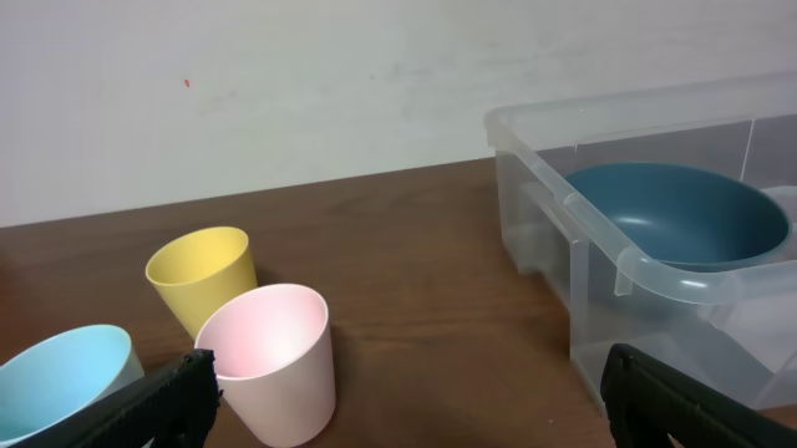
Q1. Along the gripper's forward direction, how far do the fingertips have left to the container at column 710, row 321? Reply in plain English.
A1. Roughly 0.077 metres ahead of the tips.

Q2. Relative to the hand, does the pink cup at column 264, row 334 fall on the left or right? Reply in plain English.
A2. That's left.

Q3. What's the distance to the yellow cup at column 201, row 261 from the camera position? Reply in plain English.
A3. Close to 0.343 metres.

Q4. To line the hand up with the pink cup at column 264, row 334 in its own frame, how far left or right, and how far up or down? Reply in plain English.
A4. Move 0.093 metres left and 0.117 metres down.

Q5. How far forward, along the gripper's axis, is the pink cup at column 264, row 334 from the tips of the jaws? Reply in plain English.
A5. Around 0.144 metres to go.

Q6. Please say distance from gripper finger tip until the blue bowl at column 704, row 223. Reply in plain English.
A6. 0.366 metres away.

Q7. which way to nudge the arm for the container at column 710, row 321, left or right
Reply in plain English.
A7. I'd say right.

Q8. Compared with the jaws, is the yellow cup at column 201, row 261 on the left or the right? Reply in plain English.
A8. From what I can see, left.

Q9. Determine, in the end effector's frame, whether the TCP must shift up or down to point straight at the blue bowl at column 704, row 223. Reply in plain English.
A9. Go down.

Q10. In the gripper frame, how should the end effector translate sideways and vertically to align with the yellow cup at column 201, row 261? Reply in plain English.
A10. It's 0.170 metres left and 0.107 metres down.

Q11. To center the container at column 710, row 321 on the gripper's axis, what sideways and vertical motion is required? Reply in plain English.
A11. It's 0.144 metres right and 0.050 metres down.

